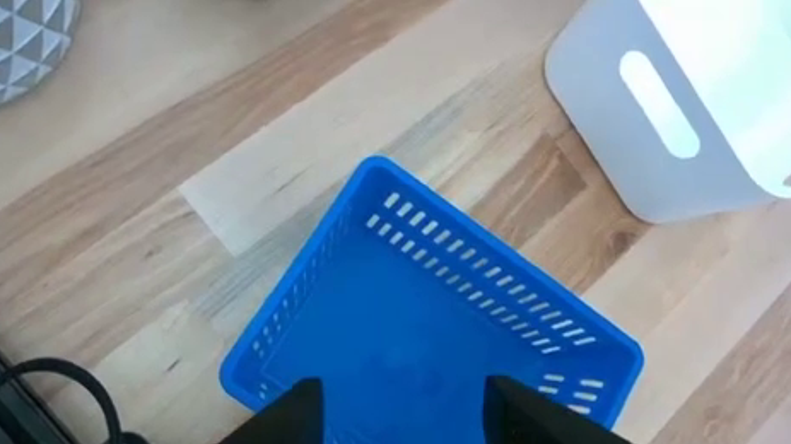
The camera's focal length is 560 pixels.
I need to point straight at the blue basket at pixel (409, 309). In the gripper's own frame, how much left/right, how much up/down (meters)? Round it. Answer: Go 0.02 m to the right and 0.04 m down.
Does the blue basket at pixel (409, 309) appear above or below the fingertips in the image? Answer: The blue basket at pixel (409, 309) appears above the fingertips in the image.
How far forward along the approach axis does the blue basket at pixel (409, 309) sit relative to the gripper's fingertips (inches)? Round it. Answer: Approximately 7 in.
